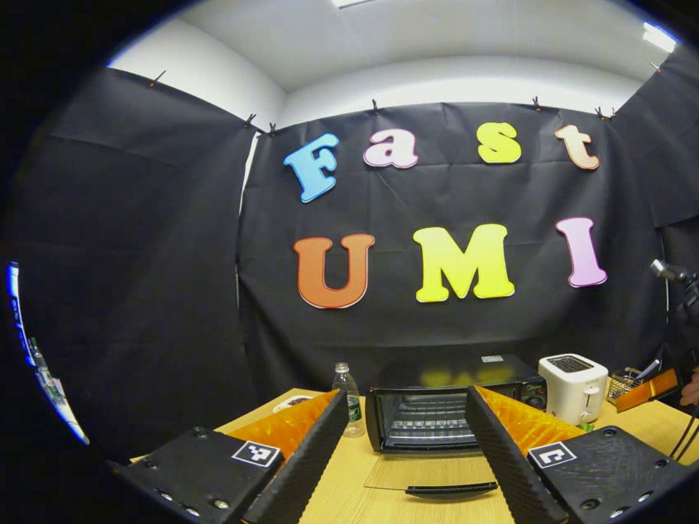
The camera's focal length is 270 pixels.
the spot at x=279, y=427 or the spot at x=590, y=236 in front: spot at x=279, y=427
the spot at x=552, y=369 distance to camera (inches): 15
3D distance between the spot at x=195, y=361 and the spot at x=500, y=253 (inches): 43
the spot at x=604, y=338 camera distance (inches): 21
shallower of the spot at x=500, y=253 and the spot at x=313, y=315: spot at x=500, y=253
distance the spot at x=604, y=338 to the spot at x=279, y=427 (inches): 39
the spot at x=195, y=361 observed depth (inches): 28
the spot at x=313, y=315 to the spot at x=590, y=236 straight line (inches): 41
